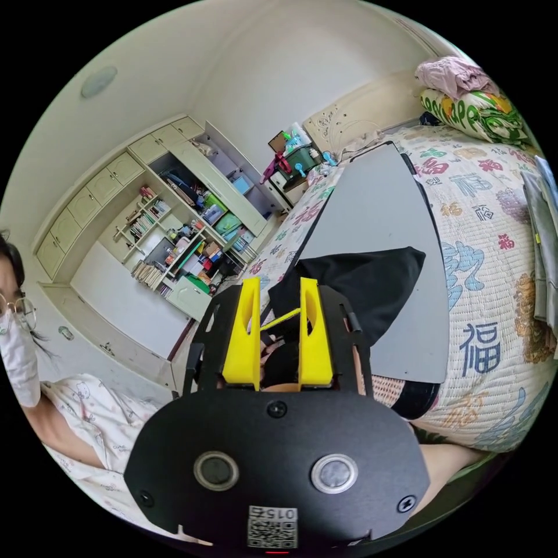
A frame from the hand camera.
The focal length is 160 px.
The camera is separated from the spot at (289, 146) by 2.12 m.
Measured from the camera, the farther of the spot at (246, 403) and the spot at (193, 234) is the spot at (193, 234).
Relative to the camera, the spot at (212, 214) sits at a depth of 3.00 m.
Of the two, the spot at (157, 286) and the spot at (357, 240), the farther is the spot at (157, 286).
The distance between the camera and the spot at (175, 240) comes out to 2.89 m.
